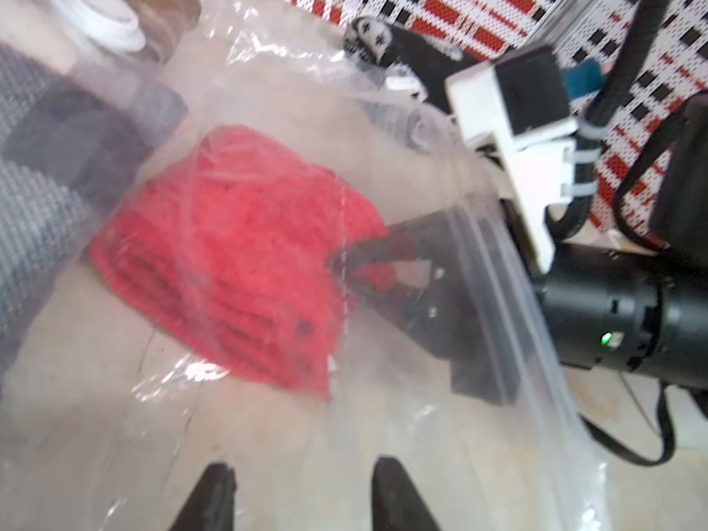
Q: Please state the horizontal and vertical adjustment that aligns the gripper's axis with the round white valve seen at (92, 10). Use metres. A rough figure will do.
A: 0.11 m left, then 0.07 m up
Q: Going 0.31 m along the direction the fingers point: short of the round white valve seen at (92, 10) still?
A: No
